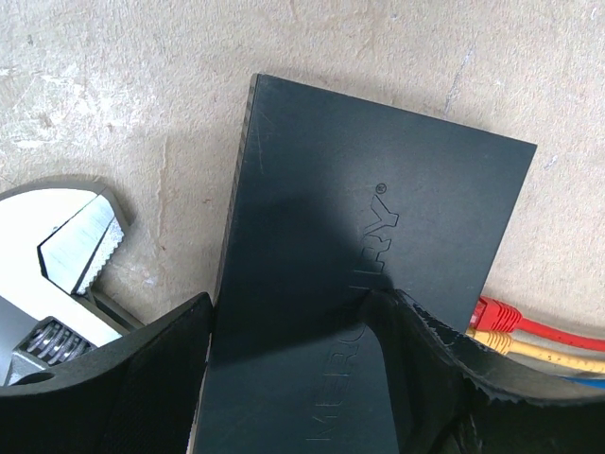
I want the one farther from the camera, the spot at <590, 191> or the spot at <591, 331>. the spot at <591, 331>
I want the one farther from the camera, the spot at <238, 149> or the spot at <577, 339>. the spot at <577, 339>
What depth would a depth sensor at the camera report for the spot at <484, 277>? about 153 mm
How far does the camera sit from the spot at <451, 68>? about 149 mm
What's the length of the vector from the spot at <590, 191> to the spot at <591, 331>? about 83 mm
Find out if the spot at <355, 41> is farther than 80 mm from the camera yes
